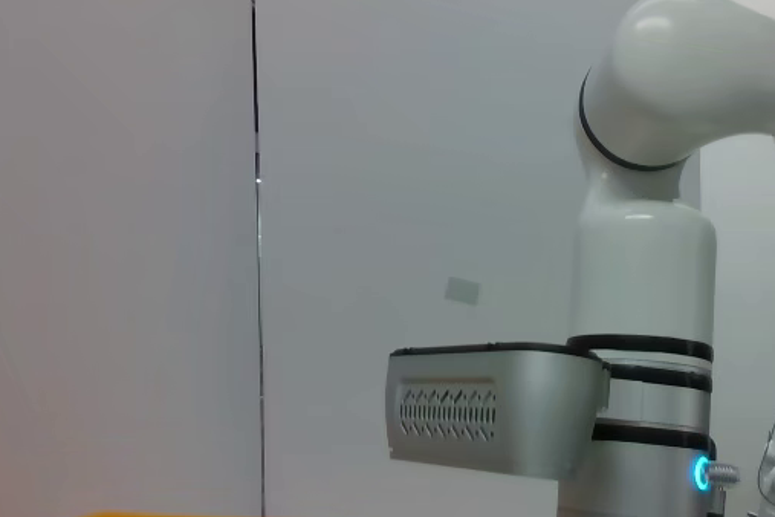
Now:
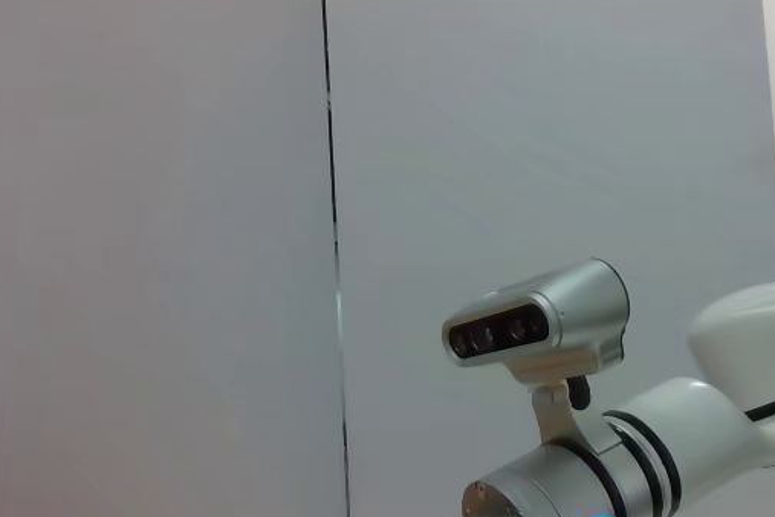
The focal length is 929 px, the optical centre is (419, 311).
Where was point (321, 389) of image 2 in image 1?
[238, 288]
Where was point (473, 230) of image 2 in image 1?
[398, 132]
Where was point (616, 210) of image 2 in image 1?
[542, 118]
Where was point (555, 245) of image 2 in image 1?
[479, 151]
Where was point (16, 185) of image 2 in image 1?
out of view
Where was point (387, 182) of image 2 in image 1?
[312, 79]
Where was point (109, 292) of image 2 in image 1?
[9, 170]
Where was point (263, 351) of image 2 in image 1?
[177, 244]
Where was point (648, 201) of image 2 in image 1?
[574, 110]
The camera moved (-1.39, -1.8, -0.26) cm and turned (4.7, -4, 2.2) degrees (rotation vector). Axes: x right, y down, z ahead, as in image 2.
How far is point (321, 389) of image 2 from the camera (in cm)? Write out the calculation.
In image 1: (238, 288)
Lens distortion: small
With the camera's turn undone = (238, 288) rotated by (-4.7, 4, -2.2) degrees = (305, 370)
Disparity in y = 370 - 389 = -19 px
Pixels from centre = 370 - 311 = 59 px
Depth = (focal length * move down - pixels from centre * move ahead) / disparity = (929 * (-1.8) - 59 * (-0.26)) / (-19) = (-1672.2 - (-15.34)) / (-19) = -1656.86 / (-19) = 87.2 cm
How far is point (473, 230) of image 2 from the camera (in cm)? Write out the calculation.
In image 1: (398, 132)
Lens distortion: small
With the camera's turn undone = (398, 132) rotated by (-4.7, 4, -2.2) degrees = (457, 210)
Disparity in y = 210 - 230 = -20 px
Pixels from centre = 210 - 311 = -101 px
Depth = (focal length * move down - pixels from centre * move ahead) / disparity = (929 * (-1.8) - (-101) * (-0.26)) / (-20) = (-1672.2 - 26.26) / (-20) = -1698.46 / (-20) = 84.9 cm
